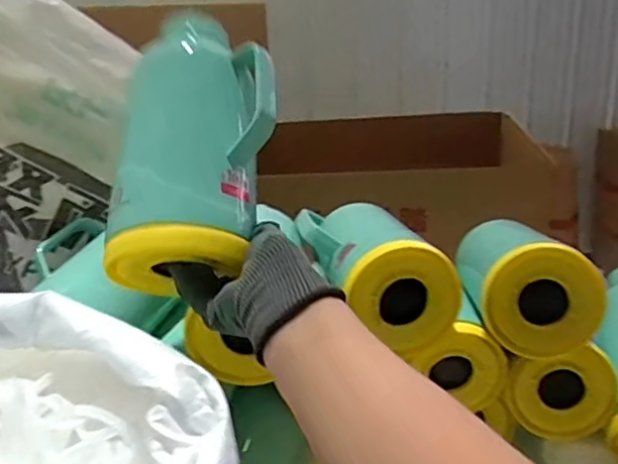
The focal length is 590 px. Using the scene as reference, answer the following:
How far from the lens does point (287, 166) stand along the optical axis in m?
1.493

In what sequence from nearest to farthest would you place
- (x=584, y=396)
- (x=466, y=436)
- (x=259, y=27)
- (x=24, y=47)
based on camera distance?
(x=466, y=436) → (x=24, y=47) → (x=584, y=396) → (x=259, y=27)

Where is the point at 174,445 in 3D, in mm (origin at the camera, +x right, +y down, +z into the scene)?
(-92, 145, 397)

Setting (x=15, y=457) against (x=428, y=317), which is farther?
(x=428, y=317)

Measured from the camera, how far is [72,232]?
0.738m

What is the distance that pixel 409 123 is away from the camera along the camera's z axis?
1.491 meters

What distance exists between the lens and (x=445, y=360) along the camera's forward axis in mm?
739

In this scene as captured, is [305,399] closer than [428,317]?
Yes

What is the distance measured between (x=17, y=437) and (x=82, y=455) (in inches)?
2.09

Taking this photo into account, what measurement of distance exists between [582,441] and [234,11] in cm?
169.7

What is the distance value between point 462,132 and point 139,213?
50.01 inches

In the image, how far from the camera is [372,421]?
0.335 meters

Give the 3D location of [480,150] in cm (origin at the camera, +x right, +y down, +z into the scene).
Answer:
(49.0, -23.3, 168.6)

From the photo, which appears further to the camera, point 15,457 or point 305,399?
point 15,457

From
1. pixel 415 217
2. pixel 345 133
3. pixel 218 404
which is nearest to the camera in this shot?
pixel 218 404

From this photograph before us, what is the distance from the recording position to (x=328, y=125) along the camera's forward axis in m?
1.441

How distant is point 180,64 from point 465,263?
19.65 inches

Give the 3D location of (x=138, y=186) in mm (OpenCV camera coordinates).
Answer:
(-147, -40, 504)

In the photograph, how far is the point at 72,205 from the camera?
0.759 m

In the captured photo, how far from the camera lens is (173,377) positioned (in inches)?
16.42

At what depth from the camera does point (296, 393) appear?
1.190ft

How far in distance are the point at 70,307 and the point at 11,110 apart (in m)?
0.341

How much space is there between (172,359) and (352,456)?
0.164 m
